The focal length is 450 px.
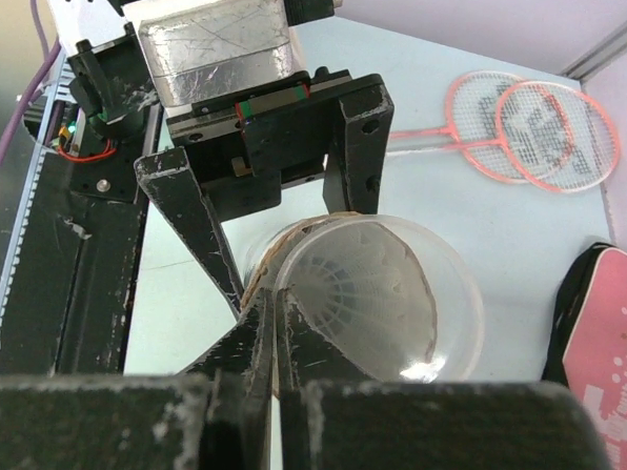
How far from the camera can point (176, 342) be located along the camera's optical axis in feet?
1.586

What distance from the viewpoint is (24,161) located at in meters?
0.485

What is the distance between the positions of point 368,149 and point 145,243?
379 millimetres

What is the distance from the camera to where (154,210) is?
520 mm

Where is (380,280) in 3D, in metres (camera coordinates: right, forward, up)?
(0.024, 0.167, -0.016)

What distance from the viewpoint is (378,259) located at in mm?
166

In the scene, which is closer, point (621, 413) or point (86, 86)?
point (86, 86)

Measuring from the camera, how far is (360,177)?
207 millimetres

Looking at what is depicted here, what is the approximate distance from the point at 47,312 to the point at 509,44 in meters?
0.831

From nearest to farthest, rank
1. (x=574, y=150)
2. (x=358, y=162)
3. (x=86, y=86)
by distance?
1. (x=358, y=162)
2. (x=86, y=86)
3. (x=574, y=150)

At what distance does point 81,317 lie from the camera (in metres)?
0.457

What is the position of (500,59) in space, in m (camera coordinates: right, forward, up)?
(0.336, 0.851, 0.318)

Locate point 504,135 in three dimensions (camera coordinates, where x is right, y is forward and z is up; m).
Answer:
(0.296, 0.735, 0.156)

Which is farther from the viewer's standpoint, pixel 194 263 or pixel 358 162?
pixel 194 263

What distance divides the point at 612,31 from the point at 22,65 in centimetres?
90.3

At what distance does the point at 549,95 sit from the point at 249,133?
77.2 cm

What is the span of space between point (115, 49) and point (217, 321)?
0.970ft

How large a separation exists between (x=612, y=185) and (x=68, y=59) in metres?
0.826

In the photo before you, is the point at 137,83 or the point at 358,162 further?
the point at 137,83

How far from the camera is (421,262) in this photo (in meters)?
0.164

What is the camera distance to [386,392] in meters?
0.034

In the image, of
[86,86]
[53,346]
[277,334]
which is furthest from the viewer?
[53,346]

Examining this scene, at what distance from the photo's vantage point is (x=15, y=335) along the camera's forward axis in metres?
0.429
